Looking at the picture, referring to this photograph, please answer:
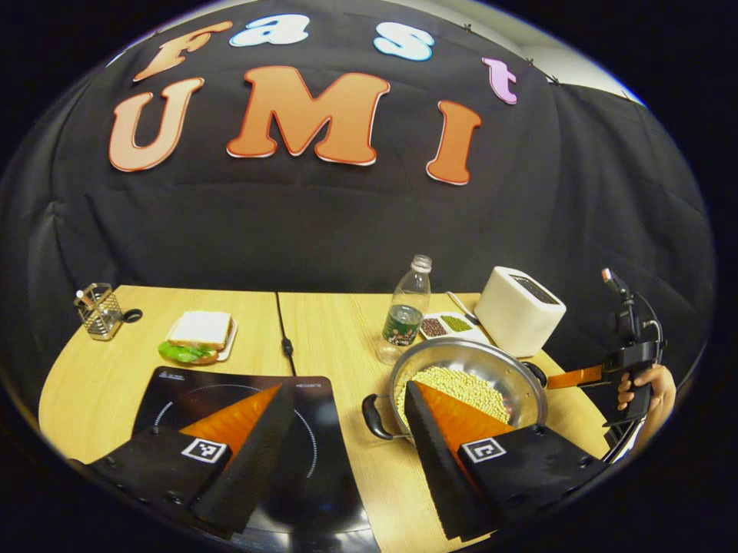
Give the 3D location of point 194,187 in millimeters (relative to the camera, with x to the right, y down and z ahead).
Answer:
(-390, -235, 414)

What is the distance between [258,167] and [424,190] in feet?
1.311

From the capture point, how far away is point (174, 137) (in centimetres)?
32.9

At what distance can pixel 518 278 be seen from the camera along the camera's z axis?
53.2 cm

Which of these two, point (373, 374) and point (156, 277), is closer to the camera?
point (373, 374)

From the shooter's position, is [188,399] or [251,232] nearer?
[188,399]

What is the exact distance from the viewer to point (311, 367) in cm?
38.6

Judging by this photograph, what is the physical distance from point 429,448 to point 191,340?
40.2cm

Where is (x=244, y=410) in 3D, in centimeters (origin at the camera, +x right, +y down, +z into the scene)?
(-6.3, 8.0, 9.6)

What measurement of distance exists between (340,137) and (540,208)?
72.6 centimetres

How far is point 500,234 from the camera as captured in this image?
2.295ft

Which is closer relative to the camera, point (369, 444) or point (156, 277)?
point (369, 444)

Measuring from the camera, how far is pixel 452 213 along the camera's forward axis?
0.621 metres

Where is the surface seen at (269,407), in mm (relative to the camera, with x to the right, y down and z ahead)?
(-51, 80, 104)

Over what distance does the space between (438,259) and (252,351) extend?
0.553 m

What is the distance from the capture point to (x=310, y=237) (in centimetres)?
56.4

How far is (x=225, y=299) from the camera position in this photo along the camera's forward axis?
50.1 cm

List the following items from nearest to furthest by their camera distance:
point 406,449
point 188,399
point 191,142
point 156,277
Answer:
point 188,399
point 406,449
point 191,142
point 156,277

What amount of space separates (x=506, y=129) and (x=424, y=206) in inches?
16.56

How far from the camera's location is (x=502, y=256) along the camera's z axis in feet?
2.468

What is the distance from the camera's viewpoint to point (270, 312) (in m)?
0.499

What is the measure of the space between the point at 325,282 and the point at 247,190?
0.334 metres

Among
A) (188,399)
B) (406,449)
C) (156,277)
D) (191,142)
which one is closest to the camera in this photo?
(188,399)
